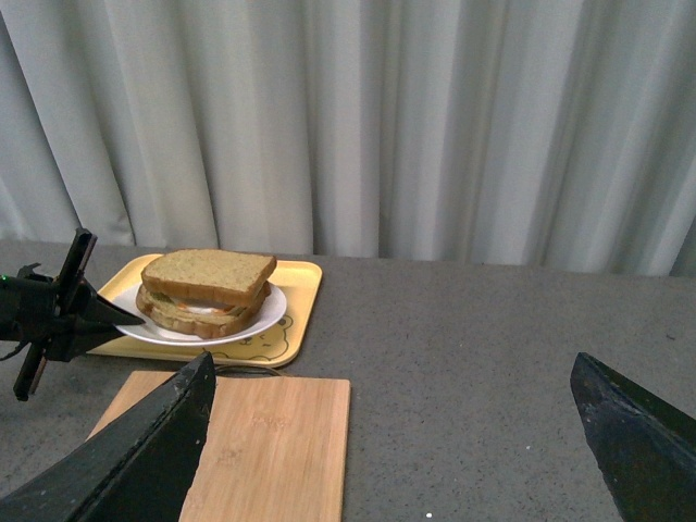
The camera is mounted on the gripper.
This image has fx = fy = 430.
left or right of the gripper, the plate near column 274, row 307?
left

Does the TCP fall short of the plate after 770mm along its heading? Yes or no?
no

